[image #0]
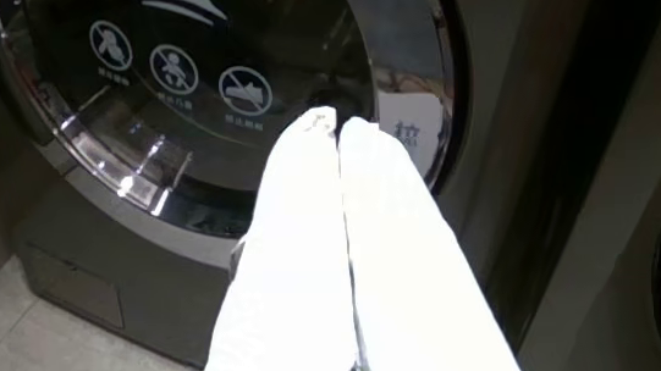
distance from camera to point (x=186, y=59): 760 millimetres
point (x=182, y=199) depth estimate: 887 millimetres
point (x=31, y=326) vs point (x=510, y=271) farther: point (x=31, y=326)
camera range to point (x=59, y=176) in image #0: 968 millimetres
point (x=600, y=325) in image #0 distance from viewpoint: 789 millimetres
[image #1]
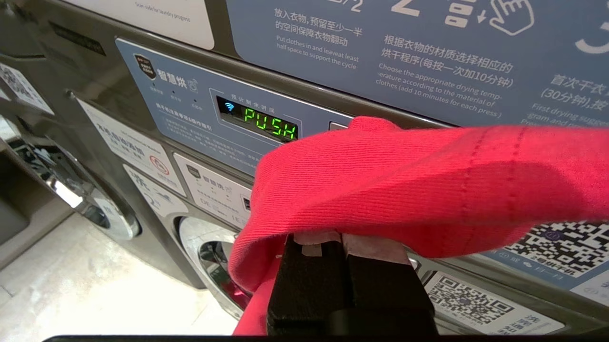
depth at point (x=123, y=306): 1175 millimetres
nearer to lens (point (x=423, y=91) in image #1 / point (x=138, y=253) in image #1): point (x=423, y=91) in image #1
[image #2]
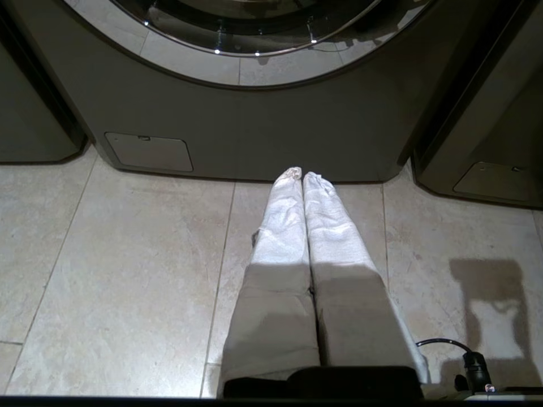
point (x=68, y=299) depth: 702 millimetres
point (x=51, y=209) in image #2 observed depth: 790 millimetres
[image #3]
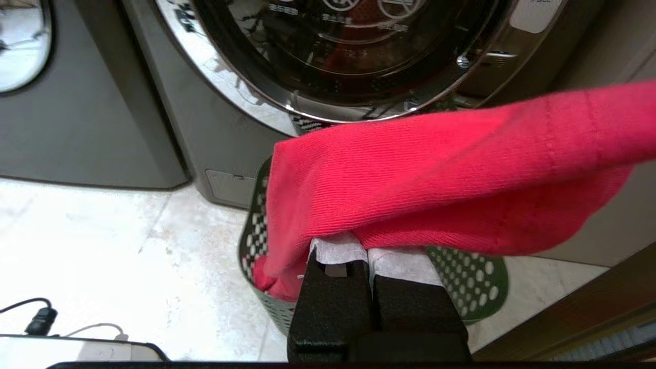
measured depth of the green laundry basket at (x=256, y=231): 550 millimetres
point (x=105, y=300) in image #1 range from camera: 1189 millimetres
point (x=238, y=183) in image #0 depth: 845 millimetres
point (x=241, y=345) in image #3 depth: 666 millimetres
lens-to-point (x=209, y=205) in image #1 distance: 406 millimetres
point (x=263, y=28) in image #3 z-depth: 474 millimetres
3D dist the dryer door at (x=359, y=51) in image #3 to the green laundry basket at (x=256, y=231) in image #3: 321 millimetres
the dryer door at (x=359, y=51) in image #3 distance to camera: 478 millimetres
